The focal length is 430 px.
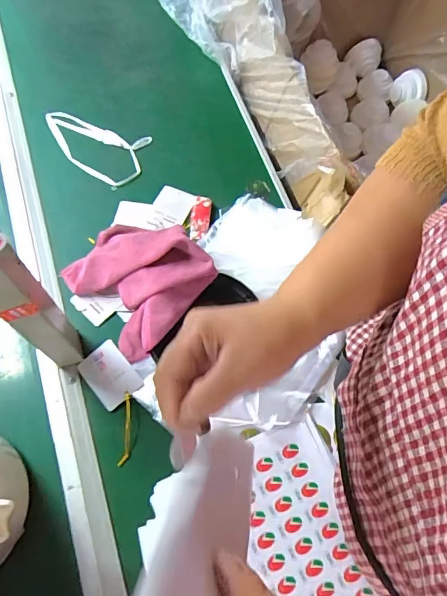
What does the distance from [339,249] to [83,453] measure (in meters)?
0.350

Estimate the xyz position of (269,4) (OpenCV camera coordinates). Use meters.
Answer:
(0.066, -0.421, 0.625)

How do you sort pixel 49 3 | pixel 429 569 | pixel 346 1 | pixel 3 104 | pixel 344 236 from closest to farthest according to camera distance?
pixel 429 569, pixel 344 236, pixel 3 104, pixel 49 3, pixel 346 1

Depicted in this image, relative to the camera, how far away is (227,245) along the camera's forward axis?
57.0 cm

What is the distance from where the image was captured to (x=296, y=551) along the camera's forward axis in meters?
0.438

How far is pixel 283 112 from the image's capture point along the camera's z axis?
0.639 metres

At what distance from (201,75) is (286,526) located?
680 mm

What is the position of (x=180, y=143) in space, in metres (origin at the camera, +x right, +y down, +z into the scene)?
(-0.071, -0.252, 0.705)

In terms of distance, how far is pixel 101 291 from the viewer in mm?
539

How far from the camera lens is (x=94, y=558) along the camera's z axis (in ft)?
1.382

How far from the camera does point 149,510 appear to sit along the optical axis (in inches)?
17.76

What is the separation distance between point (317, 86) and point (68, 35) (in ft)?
1.858

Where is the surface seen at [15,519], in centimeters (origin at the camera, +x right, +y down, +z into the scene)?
(-20.4, 21.8, 41.7)

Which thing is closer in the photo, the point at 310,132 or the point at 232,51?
the point at 310,132

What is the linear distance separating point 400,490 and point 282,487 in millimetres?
200

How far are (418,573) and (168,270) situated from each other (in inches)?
14.65

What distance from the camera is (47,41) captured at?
70.5 centimetres

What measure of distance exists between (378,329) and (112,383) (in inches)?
11.71

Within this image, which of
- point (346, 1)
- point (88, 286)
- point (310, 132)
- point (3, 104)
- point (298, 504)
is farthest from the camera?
point (346, 1)

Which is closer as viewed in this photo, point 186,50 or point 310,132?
point 310,132

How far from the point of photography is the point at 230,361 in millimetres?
270

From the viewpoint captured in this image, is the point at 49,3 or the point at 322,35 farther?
the point at 322,35

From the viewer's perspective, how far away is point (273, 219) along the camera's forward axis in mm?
597
